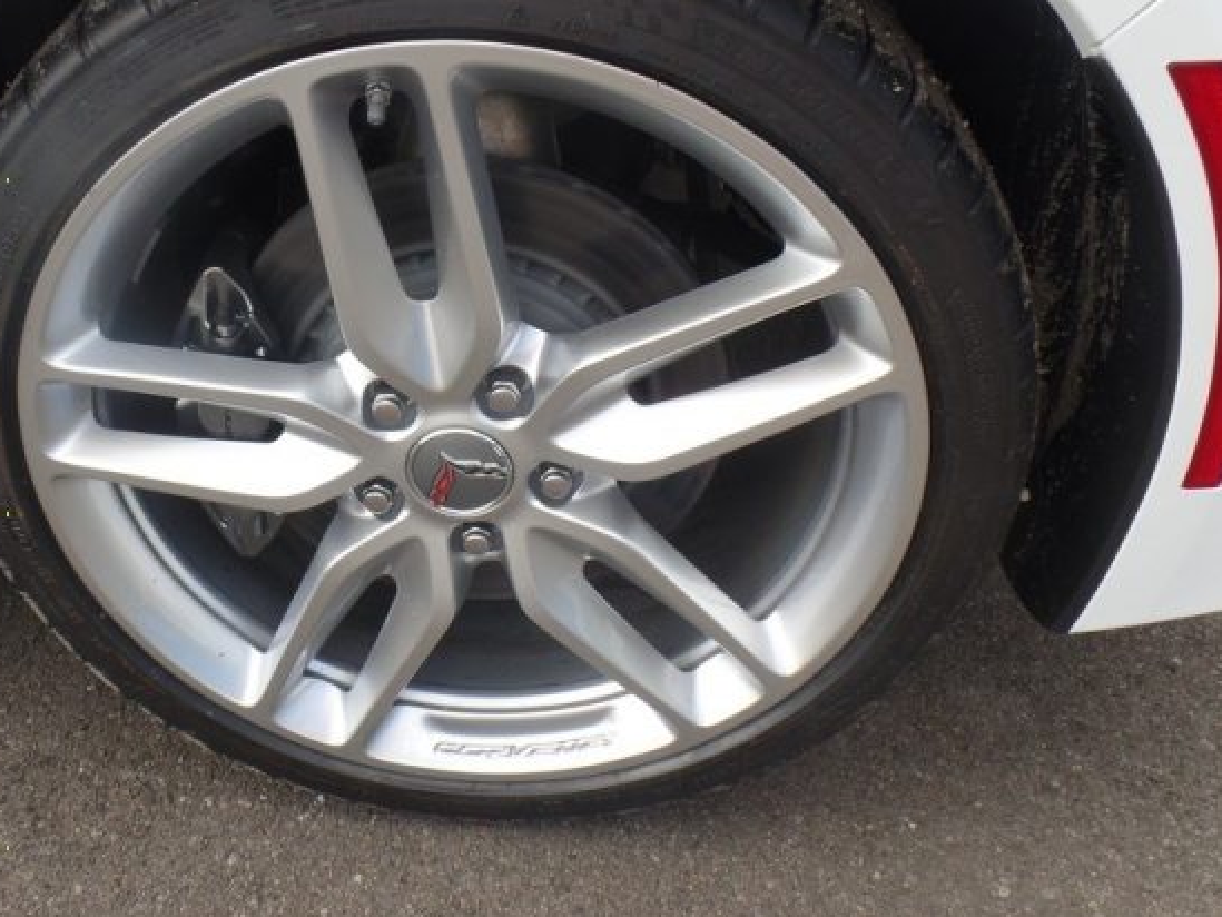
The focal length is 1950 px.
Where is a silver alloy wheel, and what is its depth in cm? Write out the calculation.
Position in the image: (472, 441)
Edges: (18, 368), (920, 501)
Size in pixels = sqrt((920 - 18)^2 + (501 - 368)^2) = 912 px
Physical size: about 58.5 cm
Distance from the camera = focal length * physical size / size in pixels = 1950 * 58.5 / 912 = 125.1 cm
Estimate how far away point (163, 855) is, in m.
1.383
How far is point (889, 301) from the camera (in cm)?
115.1
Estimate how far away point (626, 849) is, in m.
1.387
